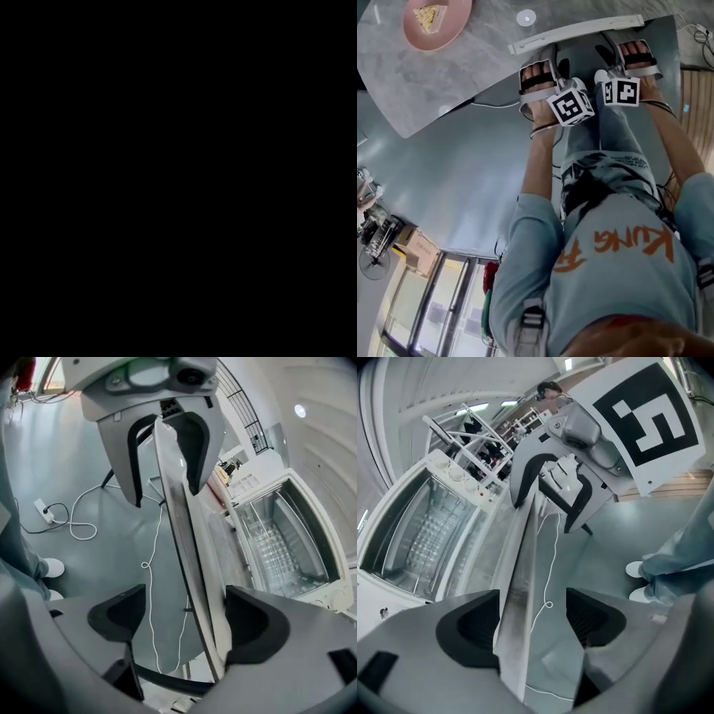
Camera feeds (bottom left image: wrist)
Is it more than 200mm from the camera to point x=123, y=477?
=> No
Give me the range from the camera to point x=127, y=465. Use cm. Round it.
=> 9cm
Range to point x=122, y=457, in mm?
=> 87mm
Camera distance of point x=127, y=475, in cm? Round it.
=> 10cm
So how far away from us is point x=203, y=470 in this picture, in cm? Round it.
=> 11cm
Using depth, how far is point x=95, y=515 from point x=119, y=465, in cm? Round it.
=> 75cm
